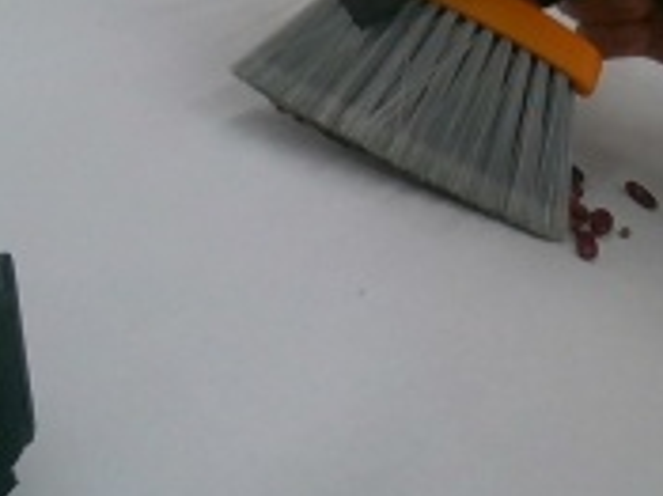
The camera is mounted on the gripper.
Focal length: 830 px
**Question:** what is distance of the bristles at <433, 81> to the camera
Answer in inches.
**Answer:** ~12.6 in.

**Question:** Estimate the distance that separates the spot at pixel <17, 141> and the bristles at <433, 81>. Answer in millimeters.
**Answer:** ~159 mm.

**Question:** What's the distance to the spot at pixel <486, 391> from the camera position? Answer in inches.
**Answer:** ~9.8 in.

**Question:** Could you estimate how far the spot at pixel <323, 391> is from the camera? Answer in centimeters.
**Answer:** ~24.0 cm.

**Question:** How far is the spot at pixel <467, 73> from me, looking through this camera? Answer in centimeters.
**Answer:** ~31.9 cm.

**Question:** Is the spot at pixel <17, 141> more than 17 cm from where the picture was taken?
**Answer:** Yes.

